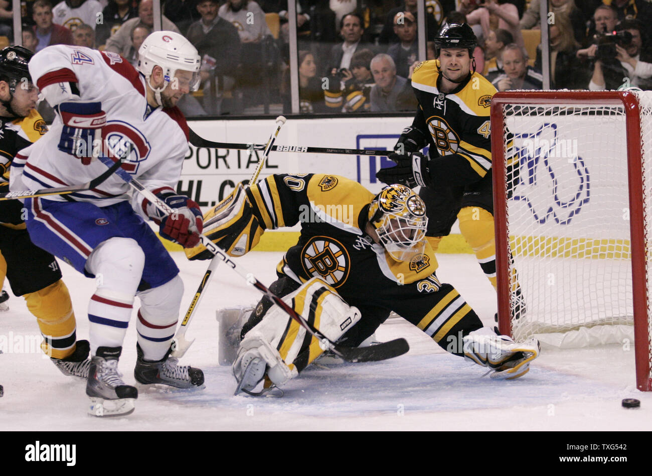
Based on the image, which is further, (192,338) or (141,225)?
(192,338)

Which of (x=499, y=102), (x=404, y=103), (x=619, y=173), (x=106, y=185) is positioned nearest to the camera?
(x=106, y=185)

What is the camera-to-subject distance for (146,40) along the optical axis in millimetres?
5141

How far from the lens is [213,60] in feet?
38.7

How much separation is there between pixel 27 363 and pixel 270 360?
5.19 feet

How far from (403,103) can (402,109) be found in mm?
40

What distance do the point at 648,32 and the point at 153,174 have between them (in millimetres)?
5849

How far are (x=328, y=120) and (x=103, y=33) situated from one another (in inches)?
80.9

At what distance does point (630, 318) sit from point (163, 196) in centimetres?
231

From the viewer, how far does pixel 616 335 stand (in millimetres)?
6504

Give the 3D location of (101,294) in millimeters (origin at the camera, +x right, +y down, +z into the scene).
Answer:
(-597, 151, 4687)

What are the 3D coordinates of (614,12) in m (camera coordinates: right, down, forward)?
(1.72, -1.34, 10.54)

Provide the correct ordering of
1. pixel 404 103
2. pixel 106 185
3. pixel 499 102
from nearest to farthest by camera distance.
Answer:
1. pixel 106 185
2. pixel 499 102
3. pixel 404 103

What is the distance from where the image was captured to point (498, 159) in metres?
6.16

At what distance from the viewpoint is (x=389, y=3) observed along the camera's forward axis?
36.5ft

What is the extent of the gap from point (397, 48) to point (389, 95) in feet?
0.97

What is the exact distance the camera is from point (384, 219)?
530 centimetres

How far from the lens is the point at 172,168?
17.1 feet

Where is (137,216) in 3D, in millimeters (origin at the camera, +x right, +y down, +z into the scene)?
(-561, -65, 5266)

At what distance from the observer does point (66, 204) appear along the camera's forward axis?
4.95 metres

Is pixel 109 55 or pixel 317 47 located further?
pixel 317 47

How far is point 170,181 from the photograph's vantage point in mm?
5207

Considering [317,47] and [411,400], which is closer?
[411,400]
